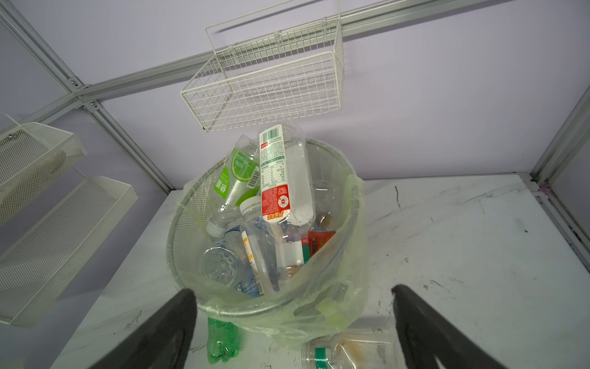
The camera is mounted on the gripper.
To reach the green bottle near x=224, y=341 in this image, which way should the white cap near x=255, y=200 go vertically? down
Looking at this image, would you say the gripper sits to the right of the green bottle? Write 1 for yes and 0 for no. 1
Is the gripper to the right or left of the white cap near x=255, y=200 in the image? right
